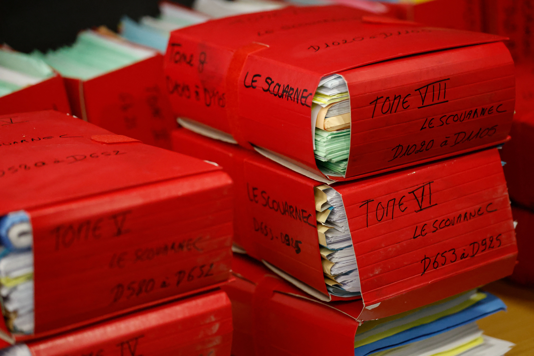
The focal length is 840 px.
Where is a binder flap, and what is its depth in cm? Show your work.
Location: (430, 224)
Opposite edges: (354, 248), (508, 200)
Span in the image = √((508 − 354)² + (248 − 200)²) = 161 px
True span ≈ 15.8 cm
Depth = focal length × true span / span in the image = 840 × 15.8 / 161 = 82.4 cm
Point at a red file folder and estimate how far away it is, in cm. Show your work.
Location: (370, 72)
Opposite edges: (167, 70), (511, 99)
Span in the image = √((511 − 167)² + (99 − 70)²) = 345 px
True span ≈ 33.6 cm
Depth = focal length × true span / span in the image = 840 × 33.6 / 345 = 81.8 cm
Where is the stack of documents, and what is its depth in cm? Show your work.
Location: (370, 224)
Opposite edges: (175, 147), (514, 243)
Span in the image = √((514 − 175)² + (243 − 147)²) = 352 px
True span ≈ 34.7 cm
Depth = focal length × true span / span in the image = 840 × 34.7 / 352 = 82.8 cm
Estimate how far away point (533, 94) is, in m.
1.07
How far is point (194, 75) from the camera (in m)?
0.91
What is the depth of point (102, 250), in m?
0.68
